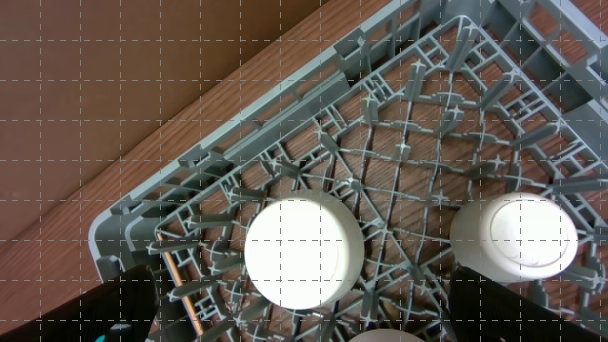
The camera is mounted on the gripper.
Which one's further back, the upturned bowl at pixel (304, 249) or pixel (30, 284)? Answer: pixel (30, 284)
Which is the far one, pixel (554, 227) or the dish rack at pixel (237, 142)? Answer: the dish rack at pixel (237, 142)
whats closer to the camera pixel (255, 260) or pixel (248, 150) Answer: pixel (255, 260)
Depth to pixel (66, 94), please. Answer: 13 inches
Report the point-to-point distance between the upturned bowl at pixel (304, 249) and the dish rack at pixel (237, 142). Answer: 6 inches
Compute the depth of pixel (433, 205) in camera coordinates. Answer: 13 inches
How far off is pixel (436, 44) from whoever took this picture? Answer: 14 inches
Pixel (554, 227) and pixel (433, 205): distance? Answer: 5 inches
